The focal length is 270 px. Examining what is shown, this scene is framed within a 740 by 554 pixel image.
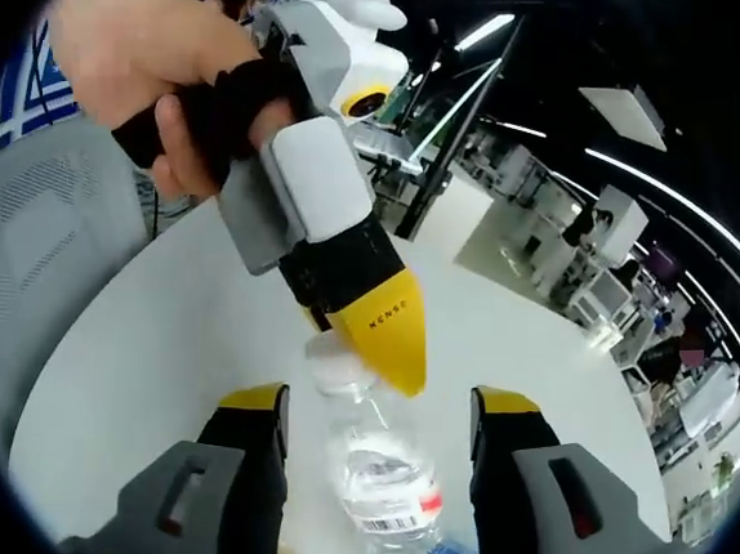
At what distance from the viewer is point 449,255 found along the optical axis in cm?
204.4

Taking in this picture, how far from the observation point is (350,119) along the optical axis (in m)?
0.128

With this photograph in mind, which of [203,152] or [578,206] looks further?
[578,206]

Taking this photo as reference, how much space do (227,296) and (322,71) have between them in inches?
9.62

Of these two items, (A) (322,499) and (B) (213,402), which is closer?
(A) (322,499)

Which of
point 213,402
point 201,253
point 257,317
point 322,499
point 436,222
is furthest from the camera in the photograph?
point 436,222

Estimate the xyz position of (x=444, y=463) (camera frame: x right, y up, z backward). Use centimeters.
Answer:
(7.0, -18.0, -21.1)

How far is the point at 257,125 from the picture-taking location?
2.56 inches

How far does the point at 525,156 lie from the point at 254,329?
568.5 centimetres

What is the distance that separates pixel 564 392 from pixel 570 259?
11.320 feet

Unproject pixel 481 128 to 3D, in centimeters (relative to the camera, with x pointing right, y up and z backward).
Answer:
(212.8, 285.0, -433.9)

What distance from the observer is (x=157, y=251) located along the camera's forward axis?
9.78 inches

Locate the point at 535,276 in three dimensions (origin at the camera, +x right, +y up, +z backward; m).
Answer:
(2.404, -0.003, -3.440)

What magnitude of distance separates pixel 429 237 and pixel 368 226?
6.454 feet

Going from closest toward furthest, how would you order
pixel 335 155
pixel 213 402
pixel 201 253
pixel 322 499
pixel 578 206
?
pixel 335 155, pixel 322 499, pixel 213 402, pixel 201 253, pixel 578 206

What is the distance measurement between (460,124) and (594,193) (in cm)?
581.2

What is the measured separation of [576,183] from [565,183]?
0.280 m

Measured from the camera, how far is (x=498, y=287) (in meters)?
0.577

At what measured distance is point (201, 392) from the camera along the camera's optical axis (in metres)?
0.174

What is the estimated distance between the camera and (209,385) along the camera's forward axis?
0.182 metres

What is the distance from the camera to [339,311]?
0.078 meters

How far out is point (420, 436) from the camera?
22.9cm

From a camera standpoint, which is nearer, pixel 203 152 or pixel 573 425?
pixel 203 152
